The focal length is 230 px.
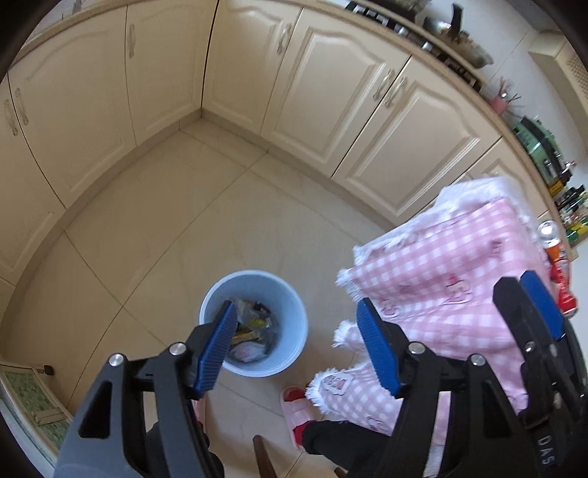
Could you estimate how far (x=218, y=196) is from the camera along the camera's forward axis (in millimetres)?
884

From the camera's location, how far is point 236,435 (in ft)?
1.701

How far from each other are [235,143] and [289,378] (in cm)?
107.7

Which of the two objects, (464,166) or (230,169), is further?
(230,169)

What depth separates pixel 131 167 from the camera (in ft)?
2.621

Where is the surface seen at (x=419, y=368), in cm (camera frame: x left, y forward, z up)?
(-4.3, 6.2, -4.3)

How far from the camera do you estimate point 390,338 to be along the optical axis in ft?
0.274

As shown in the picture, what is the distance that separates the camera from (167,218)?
0.771 meters

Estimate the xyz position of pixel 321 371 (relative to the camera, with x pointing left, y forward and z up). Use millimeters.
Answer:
(-88, 708, -440)

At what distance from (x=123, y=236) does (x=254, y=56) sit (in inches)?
34.80

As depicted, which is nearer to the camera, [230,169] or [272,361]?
[272,361]

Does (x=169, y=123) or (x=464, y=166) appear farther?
(x=169, y=123)

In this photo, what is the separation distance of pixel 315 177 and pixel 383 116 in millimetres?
459

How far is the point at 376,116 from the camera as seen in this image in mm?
681

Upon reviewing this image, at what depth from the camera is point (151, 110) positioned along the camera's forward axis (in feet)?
2.295

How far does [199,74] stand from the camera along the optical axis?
78.3 centimetres

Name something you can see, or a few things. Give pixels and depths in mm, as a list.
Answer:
- light blue trash bin (294, 294): 523 mm
- pink slipper (296, 408): 558 mm

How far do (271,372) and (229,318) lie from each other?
40.3 centimetres
